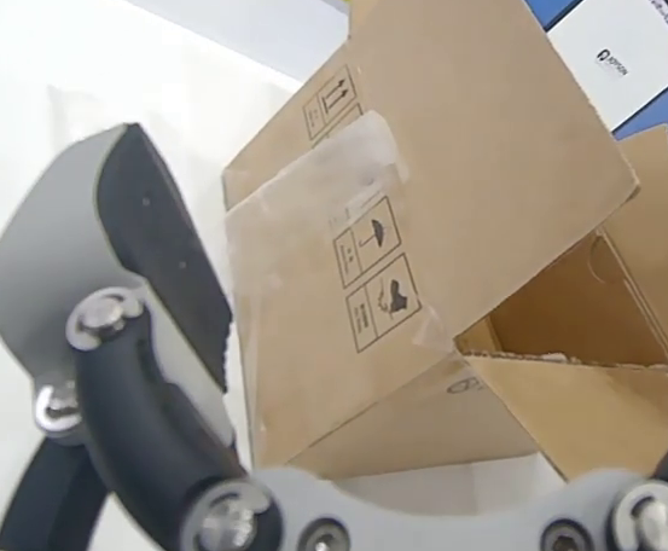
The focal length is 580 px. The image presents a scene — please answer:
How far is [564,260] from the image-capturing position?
0.56 m

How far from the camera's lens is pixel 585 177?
0.714 ft

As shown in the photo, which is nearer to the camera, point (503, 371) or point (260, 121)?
point (503, 371)

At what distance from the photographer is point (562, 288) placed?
0.56m

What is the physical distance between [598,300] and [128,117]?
1.419ft

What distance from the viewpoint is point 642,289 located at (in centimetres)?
50.2

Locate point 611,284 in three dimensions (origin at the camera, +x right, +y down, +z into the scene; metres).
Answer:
(0.258, 0.014, 0.521)

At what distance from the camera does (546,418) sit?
262mm

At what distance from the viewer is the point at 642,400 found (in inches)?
13.65

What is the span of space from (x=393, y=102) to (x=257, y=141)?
0.497 ft

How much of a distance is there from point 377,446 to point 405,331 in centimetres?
10.8

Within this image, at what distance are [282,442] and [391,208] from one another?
14.1 centimetres

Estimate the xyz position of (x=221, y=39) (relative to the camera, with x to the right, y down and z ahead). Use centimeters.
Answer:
(-35.1, -70.7, 172.3)

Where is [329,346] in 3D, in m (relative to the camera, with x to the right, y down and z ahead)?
(-0.002, 0.037, 0.331)

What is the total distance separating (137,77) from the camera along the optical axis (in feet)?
1.55

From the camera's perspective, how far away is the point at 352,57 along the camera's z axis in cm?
36.6

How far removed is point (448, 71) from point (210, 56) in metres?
0.33

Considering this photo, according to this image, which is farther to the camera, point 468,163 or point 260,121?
point 260,121

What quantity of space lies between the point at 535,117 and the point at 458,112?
0.05m

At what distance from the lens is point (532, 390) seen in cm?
27.8
